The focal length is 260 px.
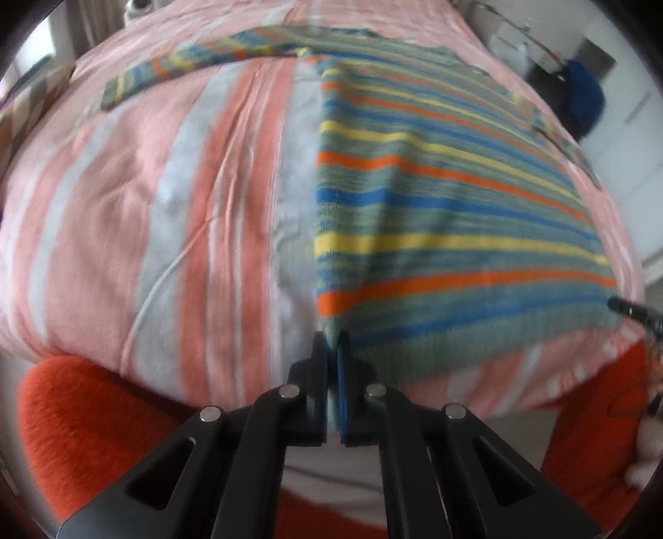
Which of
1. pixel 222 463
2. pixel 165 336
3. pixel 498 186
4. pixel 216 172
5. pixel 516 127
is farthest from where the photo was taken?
pixel 516 127

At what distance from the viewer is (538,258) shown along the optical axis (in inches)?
6.13

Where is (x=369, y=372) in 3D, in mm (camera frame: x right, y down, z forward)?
(15, 37, 92)

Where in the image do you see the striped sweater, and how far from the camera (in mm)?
(448, 215), 148 mm

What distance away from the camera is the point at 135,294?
11.2 centimetres

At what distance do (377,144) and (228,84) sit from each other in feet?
0.50

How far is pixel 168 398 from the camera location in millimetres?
108

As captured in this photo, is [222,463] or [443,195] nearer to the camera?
[222,463]

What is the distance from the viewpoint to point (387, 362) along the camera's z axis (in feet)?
0.40

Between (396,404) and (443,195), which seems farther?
(443,195)

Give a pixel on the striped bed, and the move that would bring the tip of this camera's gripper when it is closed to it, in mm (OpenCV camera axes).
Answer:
[173,215], offset (-88, -68, -7)

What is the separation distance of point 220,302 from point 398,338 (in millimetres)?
92

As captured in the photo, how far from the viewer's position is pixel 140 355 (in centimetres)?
10.7

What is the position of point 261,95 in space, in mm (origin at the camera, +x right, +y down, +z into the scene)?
(-56, -147, 167)

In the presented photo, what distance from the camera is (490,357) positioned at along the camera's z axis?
132 millimetres

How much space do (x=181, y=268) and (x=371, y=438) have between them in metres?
0.12

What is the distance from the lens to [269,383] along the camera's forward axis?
0.12 metres

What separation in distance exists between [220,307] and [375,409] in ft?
0.29

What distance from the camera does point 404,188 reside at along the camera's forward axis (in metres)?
0.15
